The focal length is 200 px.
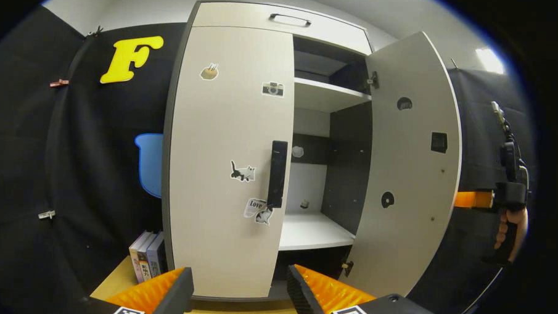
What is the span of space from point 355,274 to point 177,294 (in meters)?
0.558

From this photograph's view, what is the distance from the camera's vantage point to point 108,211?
2.025 feet

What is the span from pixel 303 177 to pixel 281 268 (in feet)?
1.267

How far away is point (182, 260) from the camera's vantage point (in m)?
0.372

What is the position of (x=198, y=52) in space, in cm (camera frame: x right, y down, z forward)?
(-16.9, -28.6, 37.8)

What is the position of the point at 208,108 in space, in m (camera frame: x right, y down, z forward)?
(-0.144, -0.118, 0.385)

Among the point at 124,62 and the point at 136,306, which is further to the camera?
the point at 124,62

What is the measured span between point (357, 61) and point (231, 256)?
2.469 feet

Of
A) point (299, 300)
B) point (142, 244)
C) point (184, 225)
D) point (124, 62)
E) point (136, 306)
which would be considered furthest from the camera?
point (124, 62)

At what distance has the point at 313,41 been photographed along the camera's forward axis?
1.528 feet

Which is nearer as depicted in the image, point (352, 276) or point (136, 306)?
point (136, 306)

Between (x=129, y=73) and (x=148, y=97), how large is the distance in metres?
0.193

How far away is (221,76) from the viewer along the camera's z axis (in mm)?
392

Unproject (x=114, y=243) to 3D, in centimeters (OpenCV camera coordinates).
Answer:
(-78.5, 47.4, 62.3)

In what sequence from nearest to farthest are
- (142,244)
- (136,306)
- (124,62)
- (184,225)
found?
(136,306), (184,225), (142,244), (124,62)

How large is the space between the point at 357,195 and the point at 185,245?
50.4 cm

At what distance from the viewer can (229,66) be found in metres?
0.396

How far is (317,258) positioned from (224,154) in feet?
1.843

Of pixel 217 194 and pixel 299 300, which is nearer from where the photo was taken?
pixel 299 300

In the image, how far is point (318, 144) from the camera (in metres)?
0.759

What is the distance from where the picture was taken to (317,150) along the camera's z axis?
2.487ft

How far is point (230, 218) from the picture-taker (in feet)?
1.310

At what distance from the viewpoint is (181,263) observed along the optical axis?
371 mm
